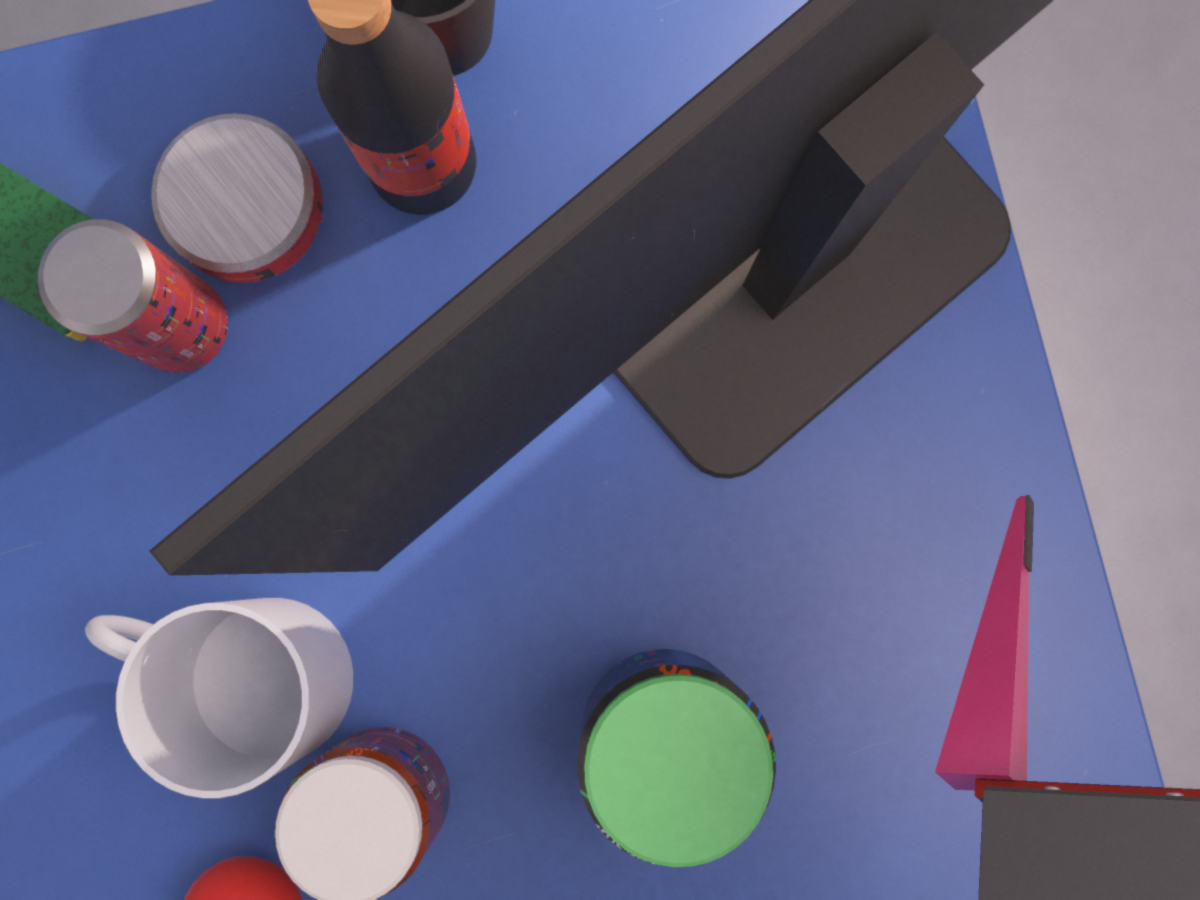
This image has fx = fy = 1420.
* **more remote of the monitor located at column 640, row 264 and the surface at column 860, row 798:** The surface at column 860, row 798
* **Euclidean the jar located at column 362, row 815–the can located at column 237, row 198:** 32.3 cm
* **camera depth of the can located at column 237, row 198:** 74.0 cm
